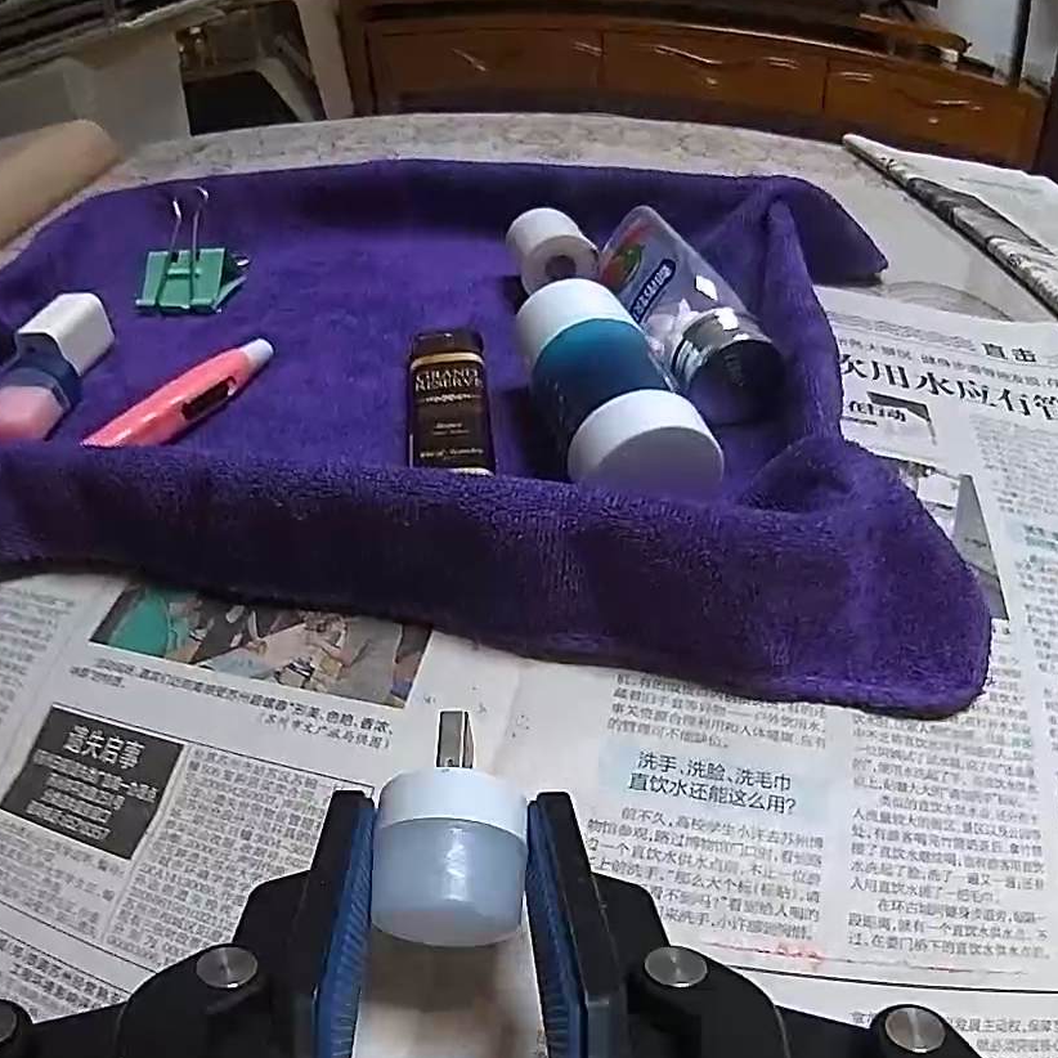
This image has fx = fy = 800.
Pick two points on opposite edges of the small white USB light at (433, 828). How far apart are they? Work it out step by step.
Physical size ~ 2.2 cm
Endpoints: (373, 826), (525, 831)
Apparent size = sqrt((525 - 373)**2 + (831 - 826)**2) = 152 px
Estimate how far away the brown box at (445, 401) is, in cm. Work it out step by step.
Physical size ~ 2.4 cm
Endpoints: (407, 402), (489, 400)
Apparent size = sqrt((489 - 407)**2 + (402 - 400)**2) = 82 px
Depth = focal length * physical size / apparent size = 800 * 2.4 / 82 = 23.4 cm
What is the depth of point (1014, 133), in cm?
135.3
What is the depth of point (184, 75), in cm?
173.9
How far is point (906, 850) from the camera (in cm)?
13.9
